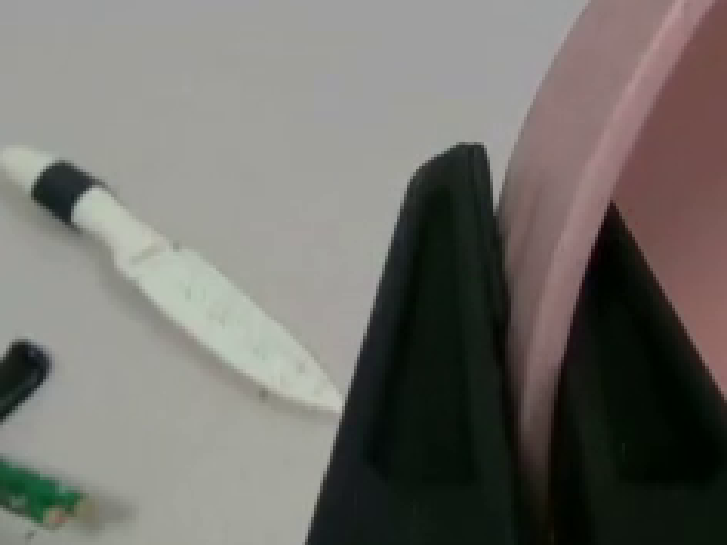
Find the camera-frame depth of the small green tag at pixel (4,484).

12.8 in

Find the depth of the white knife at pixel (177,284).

15.4 in

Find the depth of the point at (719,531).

3.0 in

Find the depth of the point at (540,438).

3.6 in

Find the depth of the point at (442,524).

3.1 in

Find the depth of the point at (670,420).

3.5 in

